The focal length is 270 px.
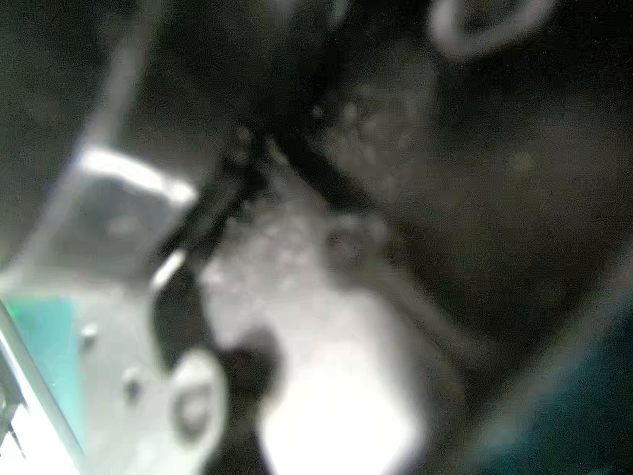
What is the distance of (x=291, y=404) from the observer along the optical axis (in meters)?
0.04

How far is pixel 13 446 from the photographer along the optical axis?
257 mm

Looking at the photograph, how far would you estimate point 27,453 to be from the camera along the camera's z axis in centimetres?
25.0

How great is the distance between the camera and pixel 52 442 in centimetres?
23.8

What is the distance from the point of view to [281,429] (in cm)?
3.9

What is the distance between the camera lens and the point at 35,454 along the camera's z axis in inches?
9.65

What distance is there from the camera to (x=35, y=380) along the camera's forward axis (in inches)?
10.25

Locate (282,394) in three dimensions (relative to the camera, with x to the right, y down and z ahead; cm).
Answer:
(-0.5, 2.2, 4.0)

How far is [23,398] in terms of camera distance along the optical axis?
0.26 metres

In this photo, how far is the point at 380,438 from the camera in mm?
44

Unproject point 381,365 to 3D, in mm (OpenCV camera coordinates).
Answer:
(11, 20, 45)

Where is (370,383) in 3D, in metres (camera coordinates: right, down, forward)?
(0.009, 0.023, 0.046)

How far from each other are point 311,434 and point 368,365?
0.01 m
